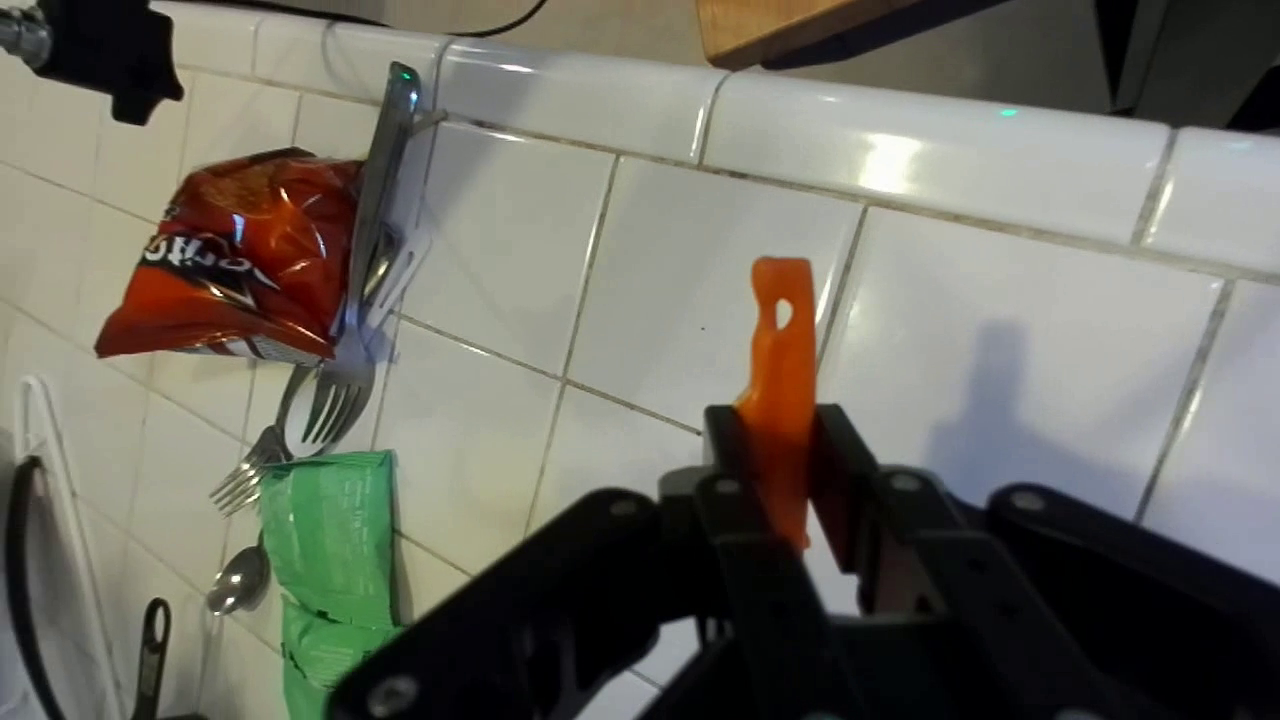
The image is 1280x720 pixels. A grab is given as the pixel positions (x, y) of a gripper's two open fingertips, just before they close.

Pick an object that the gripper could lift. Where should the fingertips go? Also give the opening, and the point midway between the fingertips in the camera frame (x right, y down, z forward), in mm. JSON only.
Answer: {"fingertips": [[227, 554], [259, 612]], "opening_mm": 46, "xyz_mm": [-257, 139, 468]}

